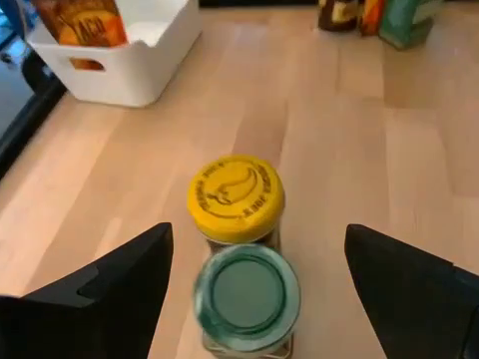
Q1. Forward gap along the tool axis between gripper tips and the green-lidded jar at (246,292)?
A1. 1.3cm along the approach axis.

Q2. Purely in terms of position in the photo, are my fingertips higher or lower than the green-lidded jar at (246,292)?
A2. The fingertips are higher in the photo.

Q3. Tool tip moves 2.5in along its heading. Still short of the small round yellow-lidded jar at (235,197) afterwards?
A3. no

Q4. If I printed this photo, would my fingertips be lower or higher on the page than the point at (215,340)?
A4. In the photo, the fingertips appear higher than the point at (215,340).

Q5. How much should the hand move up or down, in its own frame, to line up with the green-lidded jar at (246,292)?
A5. It's 3.2cm down.

